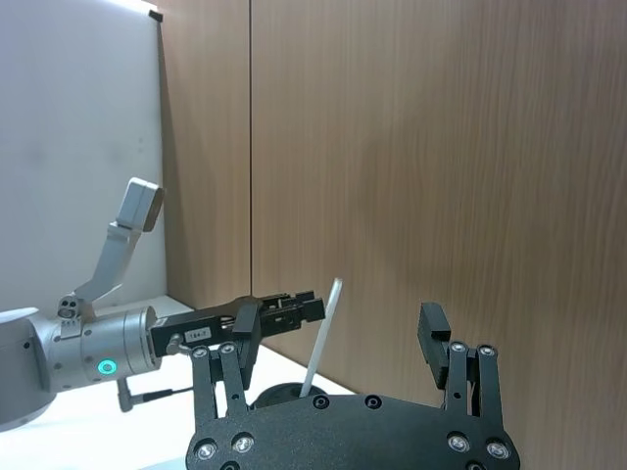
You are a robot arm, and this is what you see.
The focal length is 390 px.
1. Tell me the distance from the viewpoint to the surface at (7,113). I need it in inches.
26.2 in
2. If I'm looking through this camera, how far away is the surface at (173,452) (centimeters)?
44.3 cm
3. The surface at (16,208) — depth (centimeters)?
69.9 cm
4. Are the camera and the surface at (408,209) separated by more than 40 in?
No
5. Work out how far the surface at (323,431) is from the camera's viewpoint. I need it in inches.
4.3 in
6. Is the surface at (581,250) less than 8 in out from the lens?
No
